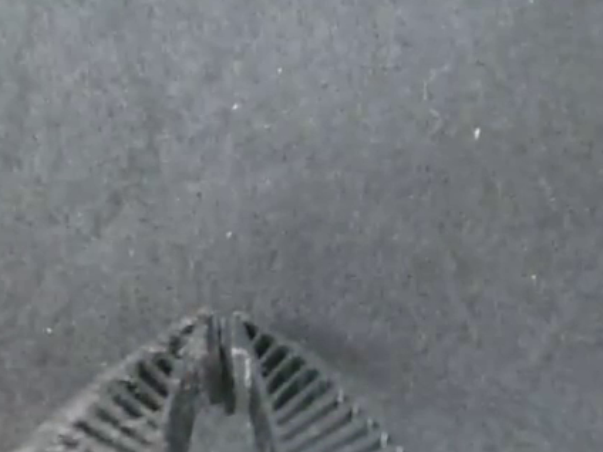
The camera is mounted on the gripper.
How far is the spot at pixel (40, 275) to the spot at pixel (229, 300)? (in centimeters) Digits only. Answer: 4.0
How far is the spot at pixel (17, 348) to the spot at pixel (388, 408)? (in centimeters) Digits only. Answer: 7.9
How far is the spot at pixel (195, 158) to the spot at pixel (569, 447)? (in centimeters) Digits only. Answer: 9.6
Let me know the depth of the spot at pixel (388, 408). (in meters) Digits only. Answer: 0.134
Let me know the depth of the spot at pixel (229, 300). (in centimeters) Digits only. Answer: 13.3
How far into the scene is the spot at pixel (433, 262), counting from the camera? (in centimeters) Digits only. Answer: 13.2
